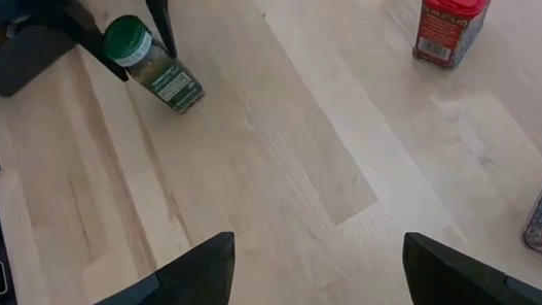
How far away along the pointing direction is the green-lidded jar from the gripper fingertips, in mm?
Answer: 217 millimetres
To center the gripper on the green-lidded jar, go left or right?
Answer: left
